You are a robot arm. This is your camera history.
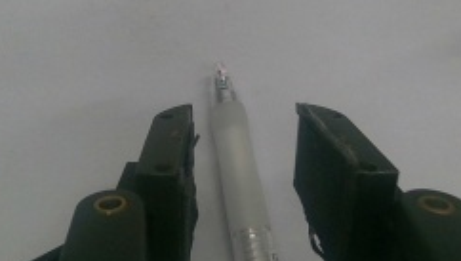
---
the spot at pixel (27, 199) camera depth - 11.8 cm
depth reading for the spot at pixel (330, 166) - 8.4 cm
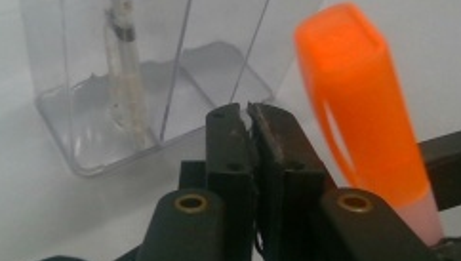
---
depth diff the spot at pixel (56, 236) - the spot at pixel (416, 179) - 7.4 cm
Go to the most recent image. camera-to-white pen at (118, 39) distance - 13.5 cm
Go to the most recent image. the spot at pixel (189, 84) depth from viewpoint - 18.2 cm
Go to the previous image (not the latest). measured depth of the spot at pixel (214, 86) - 14.2 cm
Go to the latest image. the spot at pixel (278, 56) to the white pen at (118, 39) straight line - 9.8 cm
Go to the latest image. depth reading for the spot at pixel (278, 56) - 21.2 cm
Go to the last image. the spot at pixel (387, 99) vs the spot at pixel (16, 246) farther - The spot at pixel (16, 246)
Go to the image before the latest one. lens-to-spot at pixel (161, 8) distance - 15.1 cm
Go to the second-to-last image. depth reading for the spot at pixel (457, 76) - 15.9 cm
